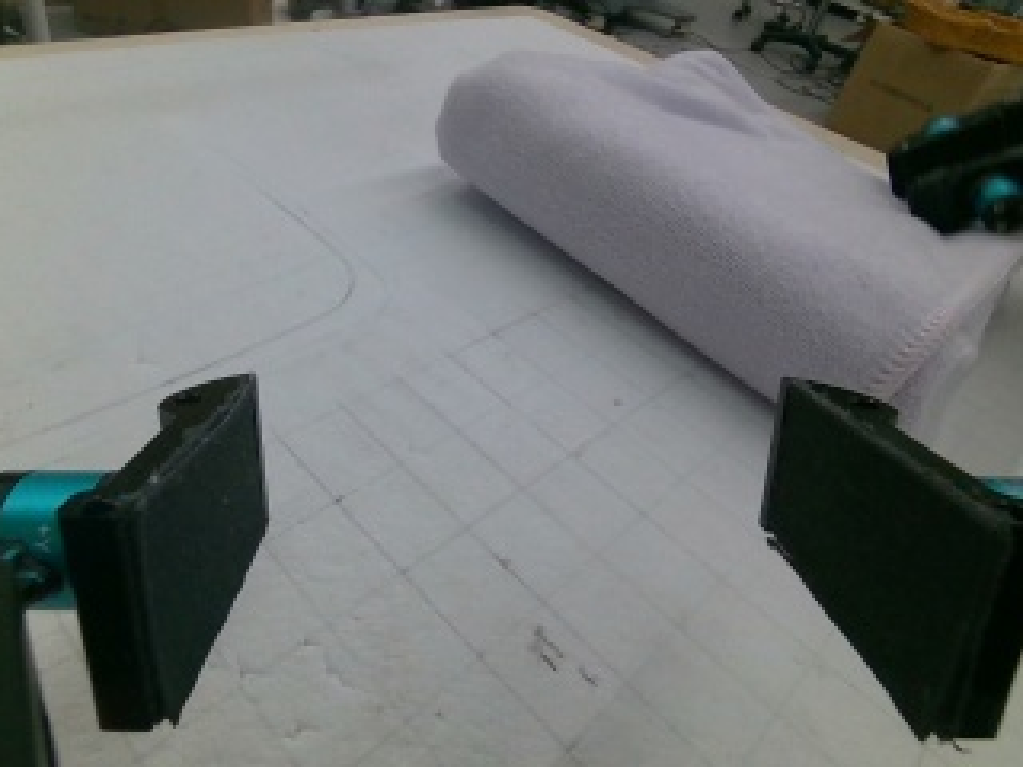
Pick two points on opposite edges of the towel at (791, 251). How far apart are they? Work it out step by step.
Real size ≈ 18.7 cm
Edge pixels: (460, 76), (977, 350)
Size in pixels = √((977 - 460)² + (350 - 76)²) = 585 px
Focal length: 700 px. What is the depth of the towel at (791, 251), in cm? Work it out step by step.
Distance from the camera = focal length × real size / size in pixels = 700 × 18.7 / 585 = 22.4 cm
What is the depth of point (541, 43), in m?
0.47
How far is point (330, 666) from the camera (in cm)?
13.3
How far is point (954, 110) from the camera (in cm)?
217.8
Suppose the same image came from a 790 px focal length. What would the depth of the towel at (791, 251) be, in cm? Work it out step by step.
Distance from the camera = focal length × real size / size in pixels = 790 × 18.7 / 585 = 25.3 cm
